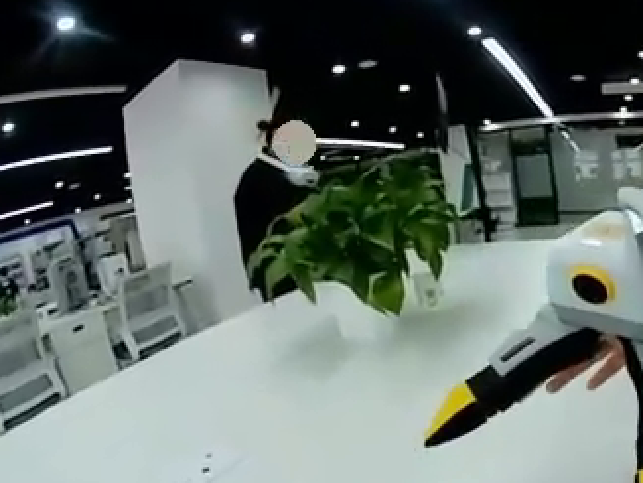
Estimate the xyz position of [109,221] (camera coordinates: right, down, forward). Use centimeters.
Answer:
(-317.2, -43.6, 567.5)

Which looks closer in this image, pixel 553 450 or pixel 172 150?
pixel 553 450

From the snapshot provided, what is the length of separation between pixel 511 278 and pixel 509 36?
3930mm

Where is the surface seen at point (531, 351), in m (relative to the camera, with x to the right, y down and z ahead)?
(0.136, 0.068, 0.238)

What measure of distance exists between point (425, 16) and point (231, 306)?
3.138 meters

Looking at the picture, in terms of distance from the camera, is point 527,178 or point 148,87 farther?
point 527,178

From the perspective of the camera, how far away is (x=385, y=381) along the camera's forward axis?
1.905ft

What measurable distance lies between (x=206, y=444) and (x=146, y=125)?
11.776 feet

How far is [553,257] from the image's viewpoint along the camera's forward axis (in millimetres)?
210

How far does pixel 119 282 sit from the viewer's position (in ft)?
8.368

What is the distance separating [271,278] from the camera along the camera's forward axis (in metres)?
0.722

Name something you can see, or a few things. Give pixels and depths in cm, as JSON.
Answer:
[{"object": "potted plant", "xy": [356, 241], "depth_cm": 71.6}]

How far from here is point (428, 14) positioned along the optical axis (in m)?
3.464

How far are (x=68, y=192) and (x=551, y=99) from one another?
683.0cm

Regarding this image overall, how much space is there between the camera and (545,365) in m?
0.234

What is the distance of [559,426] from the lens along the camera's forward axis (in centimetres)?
35.6

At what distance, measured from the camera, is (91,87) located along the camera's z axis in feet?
11.177

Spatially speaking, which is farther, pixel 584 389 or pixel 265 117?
pixel 265 117
